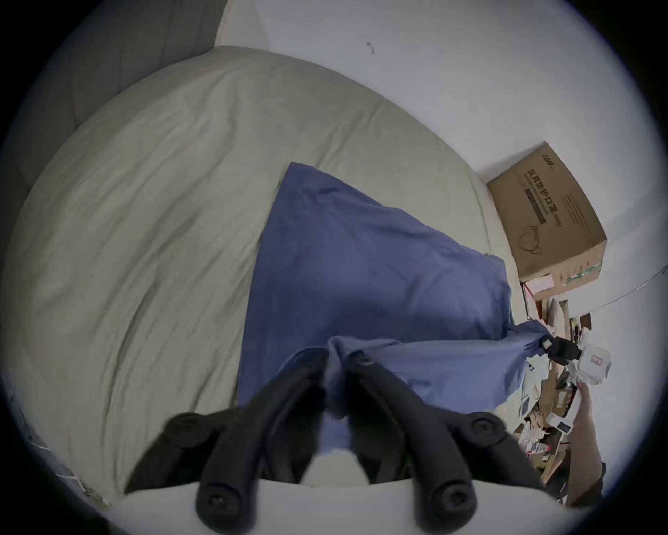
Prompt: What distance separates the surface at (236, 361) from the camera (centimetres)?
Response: 13.6 cm.

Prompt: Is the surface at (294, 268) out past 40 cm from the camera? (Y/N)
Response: N.

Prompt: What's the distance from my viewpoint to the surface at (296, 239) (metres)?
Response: 0.198 m.

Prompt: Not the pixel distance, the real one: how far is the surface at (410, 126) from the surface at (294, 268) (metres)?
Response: 0.668 m.

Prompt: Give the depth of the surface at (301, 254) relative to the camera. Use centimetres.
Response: 19.5 cm.

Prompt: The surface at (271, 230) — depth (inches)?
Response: 7.4 in.

